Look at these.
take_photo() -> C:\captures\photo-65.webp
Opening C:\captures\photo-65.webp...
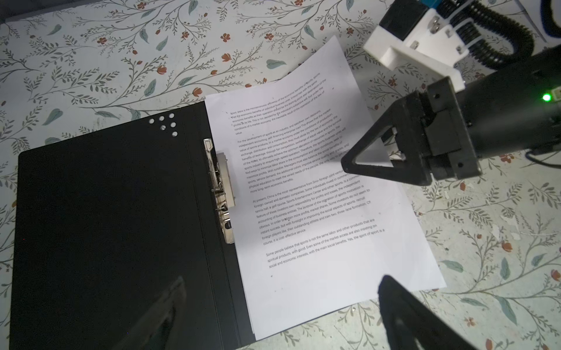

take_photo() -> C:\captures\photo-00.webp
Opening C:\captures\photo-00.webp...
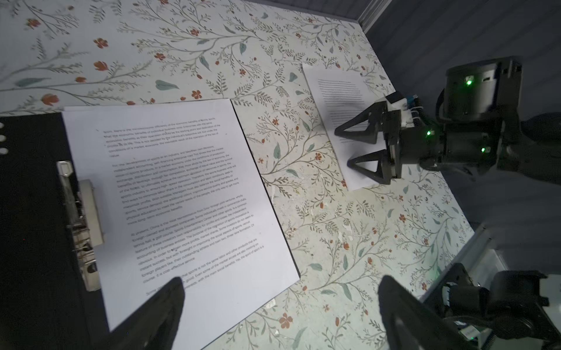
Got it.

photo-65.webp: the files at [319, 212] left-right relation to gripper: right
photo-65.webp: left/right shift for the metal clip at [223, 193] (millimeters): left by 71
